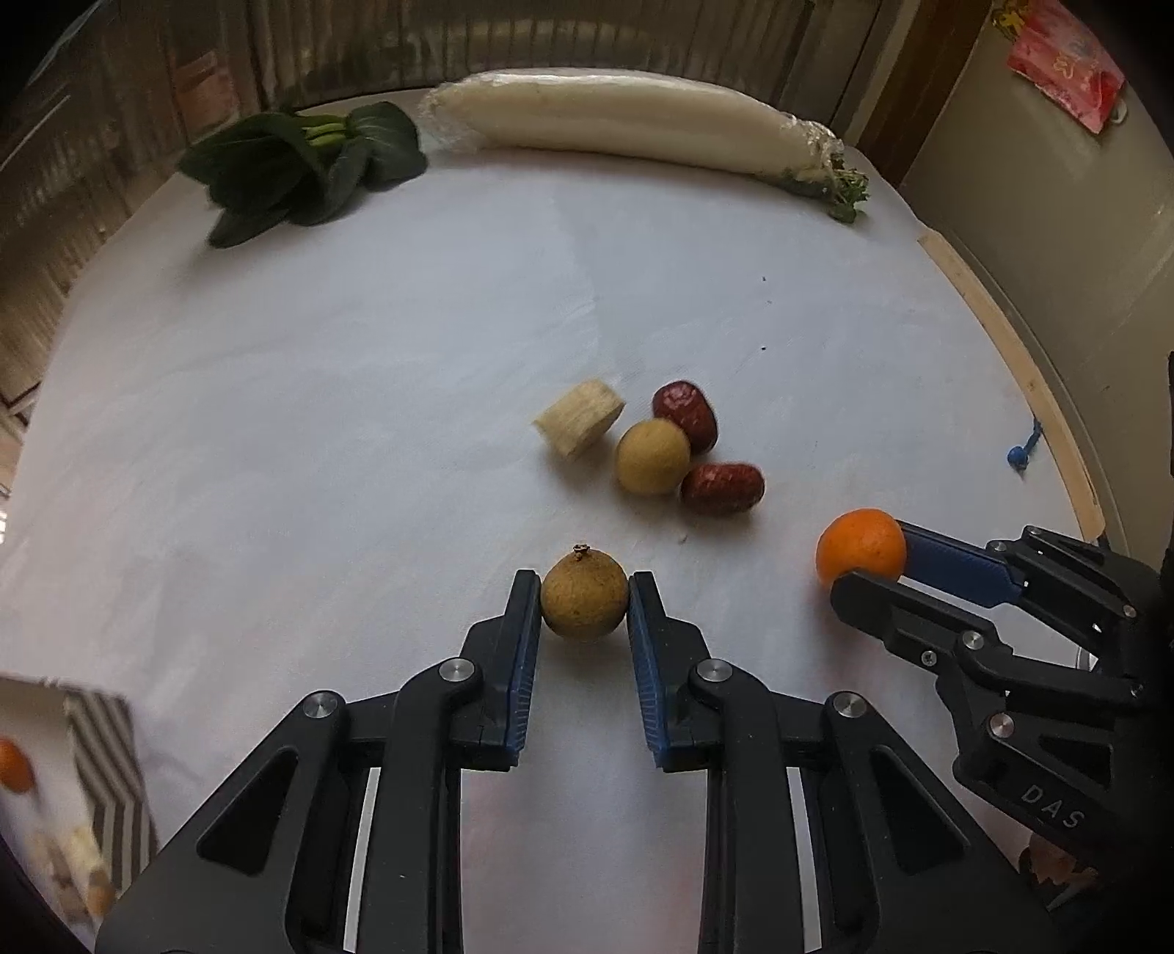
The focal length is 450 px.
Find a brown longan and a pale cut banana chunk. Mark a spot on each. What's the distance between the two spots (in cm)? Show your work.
Brown longan: at (583, 596), depth ≈ 10.7 cm
Pale cut banana chunk: at (580, 427), depth ≈ 13.9 cm
Offset across the image ≈ 4.4 cm
Depth offset = 13.9 − 10.7 = 3.2 cm
Straight-line distance = √(offset across the image² + depth offset²) = √(4.4² + 3.2²) = 5.4 cm
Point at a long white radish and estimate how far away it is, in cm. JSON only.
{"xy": [622, 125], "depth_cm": 23.0}
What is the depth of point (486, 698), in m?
0.074
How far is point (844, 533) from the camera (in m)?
0.123
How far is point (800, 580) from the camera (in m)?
0.147
